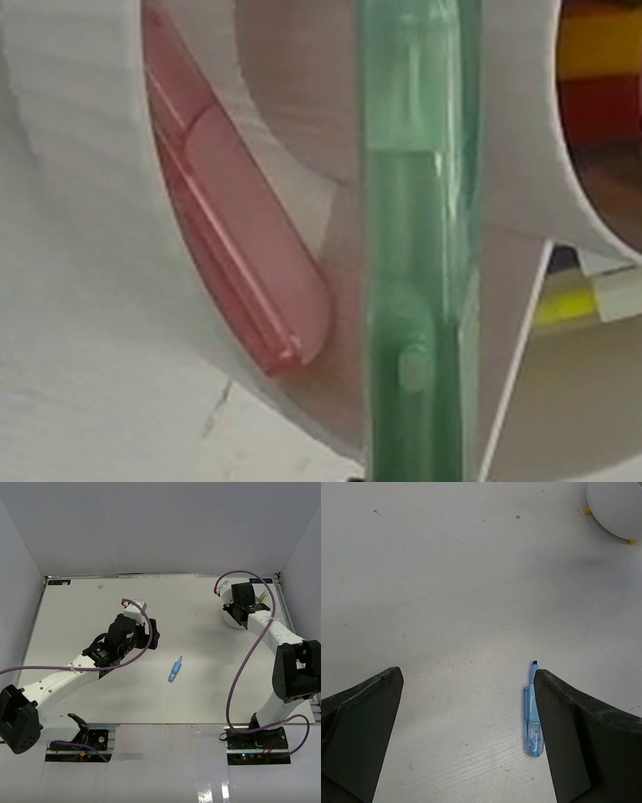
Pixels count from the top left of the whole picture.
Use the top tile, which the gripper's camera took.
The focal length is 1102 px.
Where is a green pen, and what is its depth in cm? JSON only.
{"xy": [416, 256], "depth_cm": 11.5}
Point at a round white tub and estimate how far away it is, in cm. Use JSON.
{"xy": [88, 32], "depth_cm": 14.2}
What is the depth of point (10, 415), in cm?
22.8
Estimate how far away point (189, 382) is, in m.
0.249
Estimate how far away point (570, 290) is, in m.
0.220
